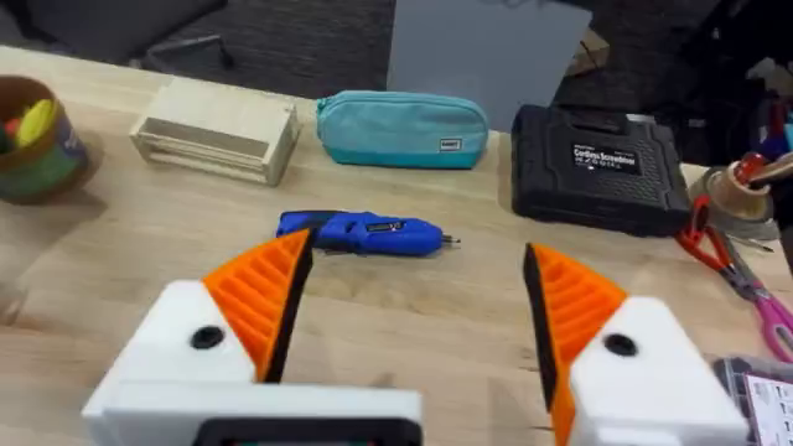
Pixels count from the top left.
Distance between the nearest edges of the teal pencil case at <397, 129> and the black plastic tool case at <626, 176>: 3.6 centimeters
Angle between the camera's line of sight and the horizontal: 60°
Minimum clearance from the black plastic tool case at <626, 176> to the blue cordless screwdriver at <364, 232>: 10.3 centimeters
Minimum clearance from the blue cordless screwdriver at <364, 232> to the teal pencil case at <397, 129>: 10.3 centimeters
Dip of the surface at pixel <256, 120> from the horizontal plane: 2°
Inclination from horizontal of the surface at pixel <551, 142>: 2°
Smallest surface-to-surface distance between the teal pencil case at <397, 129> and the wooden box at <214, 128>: 3.2 centimeters
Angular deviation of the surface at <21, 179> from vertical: 3°
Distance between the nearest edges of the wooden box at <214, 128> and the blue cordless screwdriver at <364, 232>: 6.4 centimeters
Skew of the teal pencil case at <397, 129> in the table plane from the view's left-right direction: 2°
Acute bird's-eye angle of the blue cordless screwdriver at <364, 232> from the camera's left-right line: 4°
